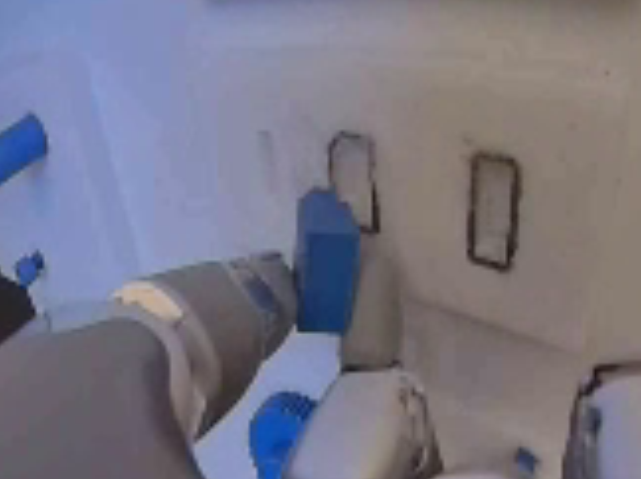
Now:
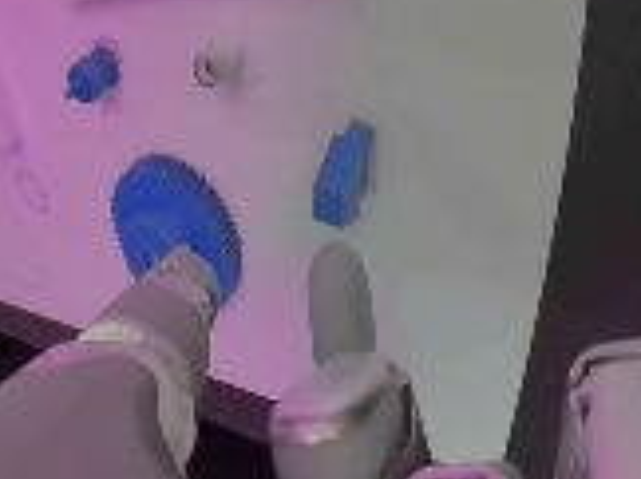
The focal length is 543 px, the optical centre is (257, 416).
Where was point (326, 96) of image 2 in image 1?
[499, 427]
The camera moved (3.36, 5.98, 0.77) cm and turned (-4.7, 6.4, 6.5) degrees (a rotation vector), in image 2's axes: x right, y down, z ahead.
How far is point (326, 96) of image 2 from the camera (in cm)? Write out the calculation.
In image 1: (499, 427)
Lens distortion: too large to triangulate
Estimated depth ~ 15.3 cm
